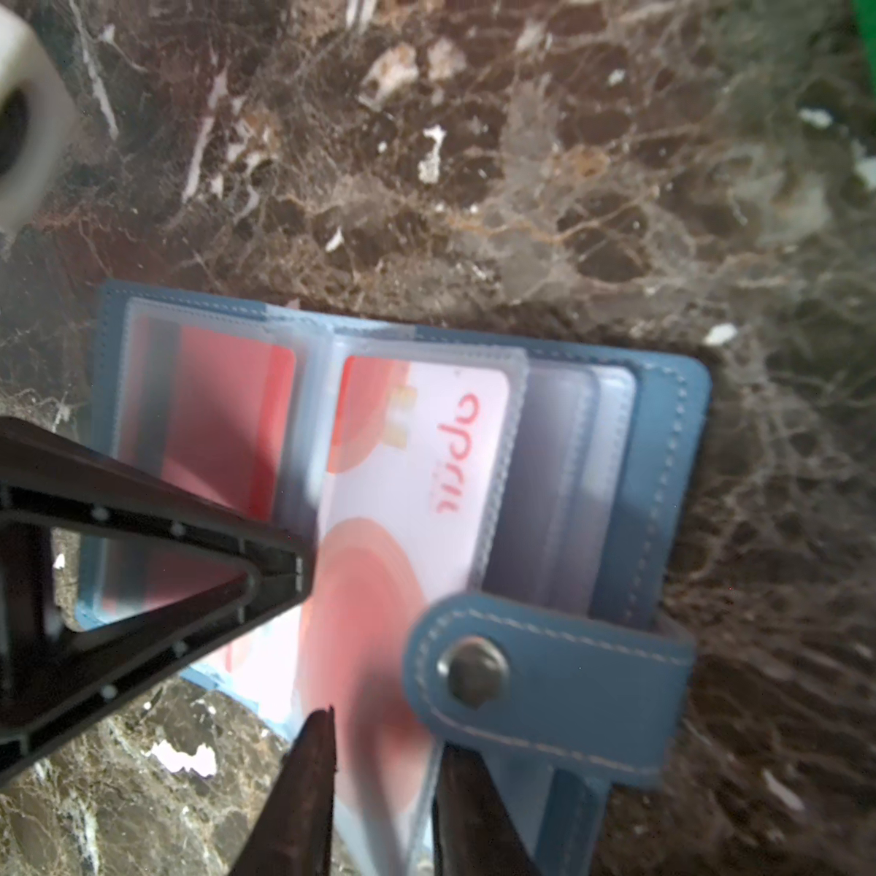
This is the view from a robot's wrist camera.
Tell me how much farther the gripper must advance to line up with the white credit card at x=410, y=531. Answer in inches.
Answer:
Approximately 0.9 in.
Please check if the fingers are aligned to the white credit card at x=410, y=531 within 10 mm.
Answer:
no
